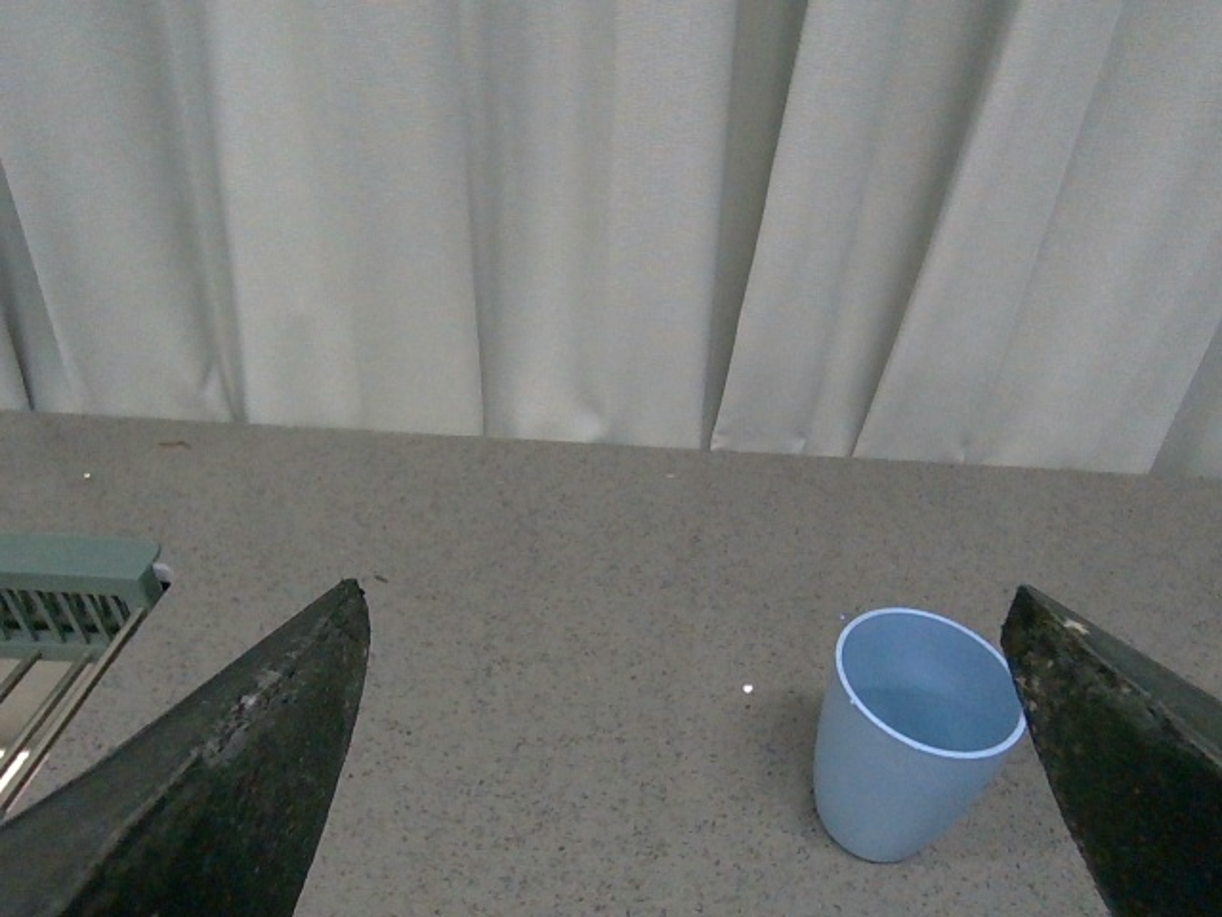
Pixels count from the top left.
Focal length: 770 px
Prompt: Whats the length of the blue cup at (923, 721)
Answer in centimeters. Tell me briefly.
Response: Best guess, 11.5 cm.

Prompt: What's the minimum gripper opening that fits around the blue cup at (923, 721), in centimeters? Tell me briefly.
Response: roughly 7.3 cm

